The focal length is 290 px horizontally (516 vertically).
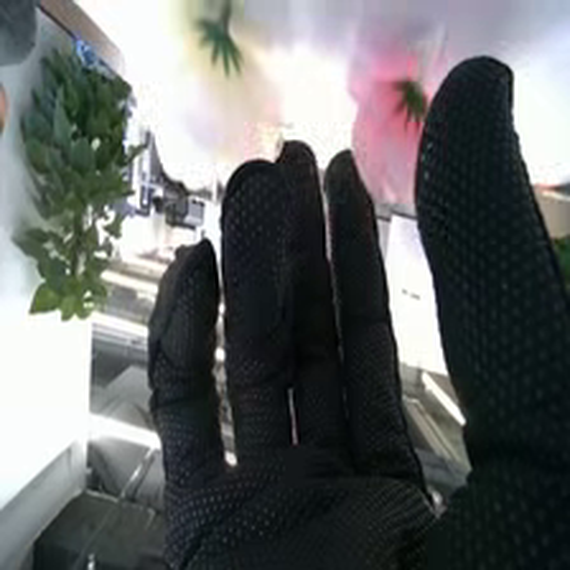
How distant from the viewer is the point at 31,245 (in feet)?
7.577

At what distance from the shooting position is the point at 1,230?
2.103 metres

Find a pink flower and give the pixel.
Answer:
(380, 108)

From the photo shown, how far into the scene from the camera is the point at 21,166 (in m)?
2.220

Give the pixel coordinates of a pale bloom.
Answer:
[230, 77]

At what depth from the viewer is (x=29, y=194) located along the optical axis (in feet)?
7.516

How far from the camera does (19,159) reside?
86.63 inches

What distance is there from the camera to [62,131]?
226.6cm
